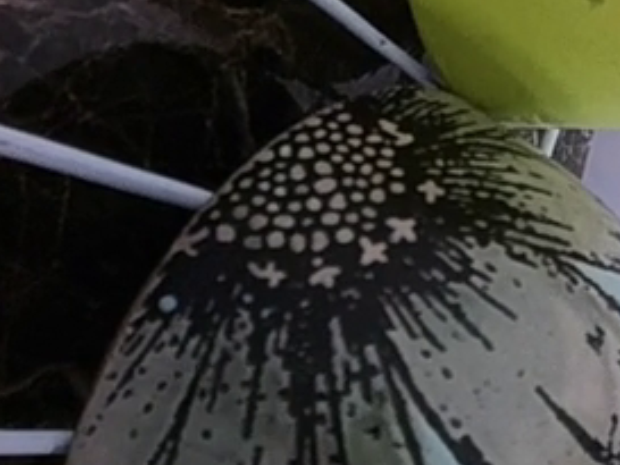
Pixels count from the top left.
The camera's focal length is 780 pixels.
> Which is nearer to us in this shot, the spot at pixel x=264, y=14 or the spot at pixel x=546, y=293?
The spot at pixel x=546, y=293
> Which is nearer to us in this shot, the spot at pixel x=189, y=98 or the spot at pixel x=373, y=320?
The spot at pixel x=373, y=320
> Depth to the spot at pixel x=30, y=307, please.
Roughly 10.2 centimeters
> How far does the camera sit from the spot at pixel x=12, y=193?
Roughly 9.5 centimeters
